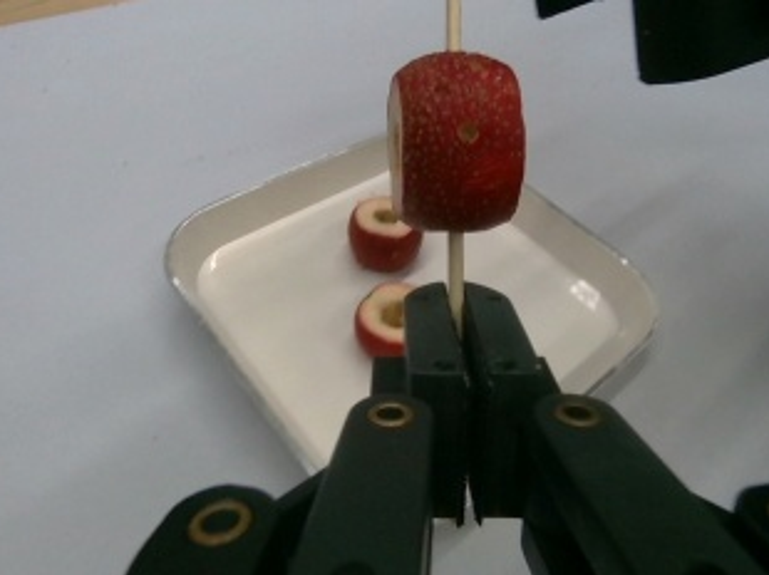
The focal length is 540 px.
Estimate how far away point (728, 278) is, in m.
0.25
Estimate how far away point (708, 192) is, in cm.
28.7
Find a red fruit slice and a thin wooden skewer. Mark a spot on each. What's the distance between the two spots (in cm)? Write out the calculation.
Red fruit slice: at (457, 122), depth: about 7.4 cm
Thin wooden skewer: at (457, 291), depth: about 9.3 cm
Offset across the image: about 2.3 cm
Depth offset = 9.3 - 7.4 = 1.9 cm
Distance = sqrt(offset across the image^2 + depth offset^2) = sqrt(2.3^2 + 1.9^2) = 3.0 cm
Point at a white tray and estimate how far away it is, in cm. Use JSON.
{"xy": [266, 276], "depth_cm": 21.8}
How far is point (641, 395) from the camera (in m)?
0.20
